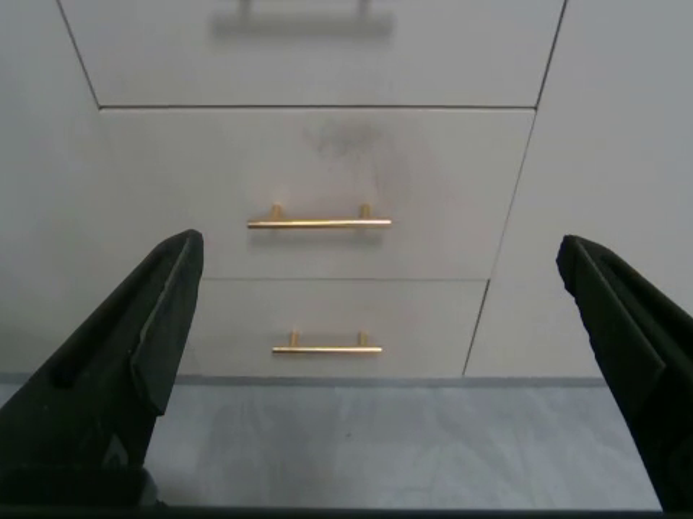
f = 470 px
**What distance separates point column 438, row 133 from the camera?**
45.1 cm.

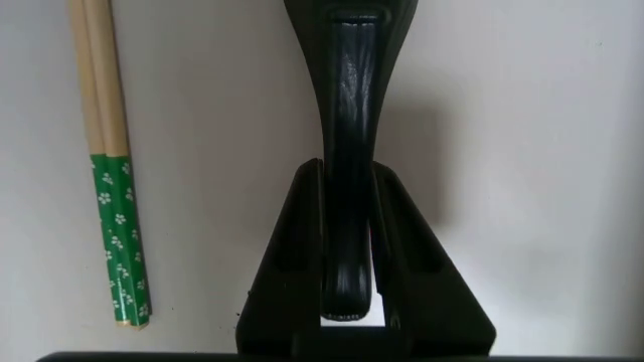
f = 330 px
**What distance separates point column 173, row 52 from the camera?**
14.6 cm.

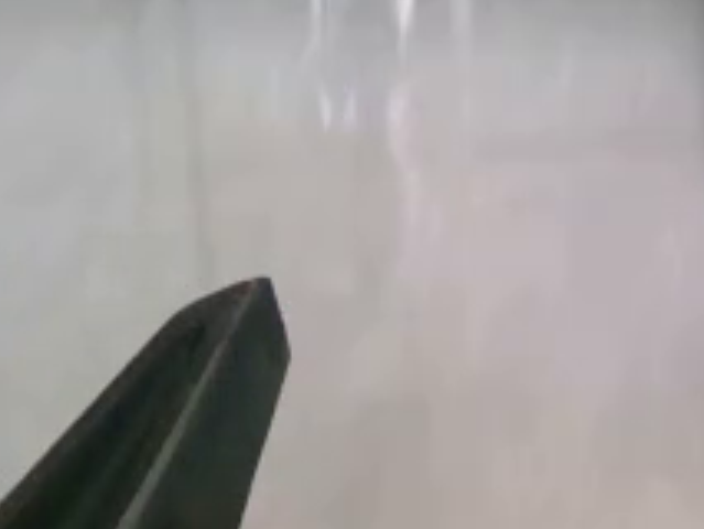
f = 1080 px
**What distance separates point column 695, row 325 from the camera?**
86.3 cm.

